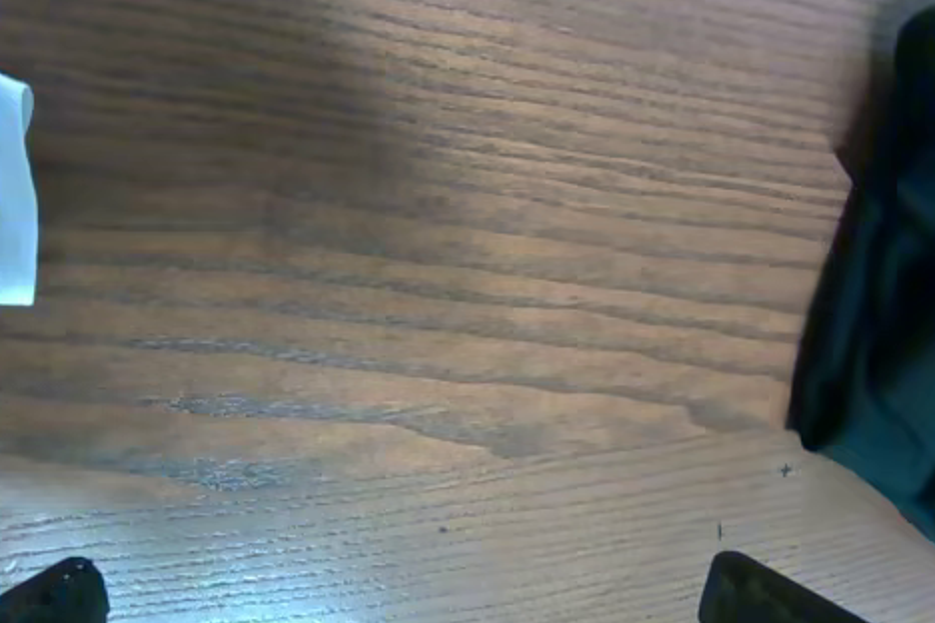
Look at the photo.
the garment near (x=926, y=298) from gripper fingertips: 10 inches.
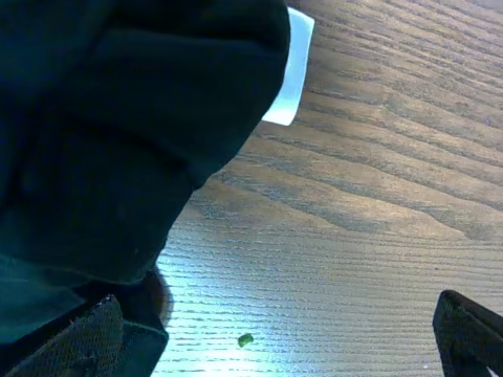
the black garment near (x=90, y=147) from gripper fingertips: 3 inches.
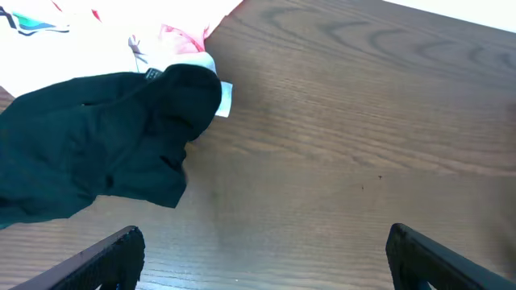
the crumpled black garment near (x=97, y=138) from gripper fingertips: 11 inches.
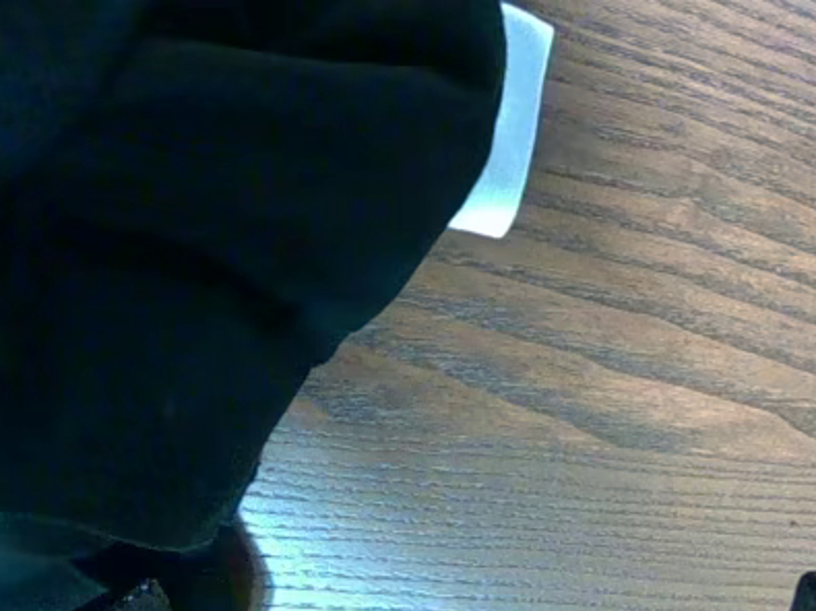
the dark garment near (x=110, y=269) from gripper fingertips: 3 inches.
